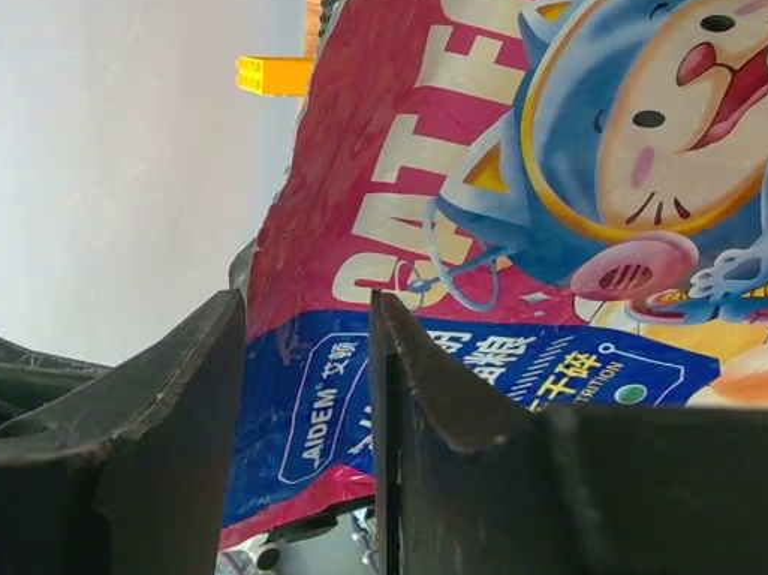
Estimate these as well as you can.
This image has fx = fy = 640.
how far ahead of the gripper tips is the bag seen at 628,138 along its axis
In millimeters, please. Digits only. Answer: 37
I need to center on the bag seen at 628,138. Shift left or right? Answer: right
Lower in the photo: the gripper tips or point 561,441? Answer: point 561,441
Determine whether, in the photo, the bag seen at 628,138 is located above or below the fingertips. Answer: above
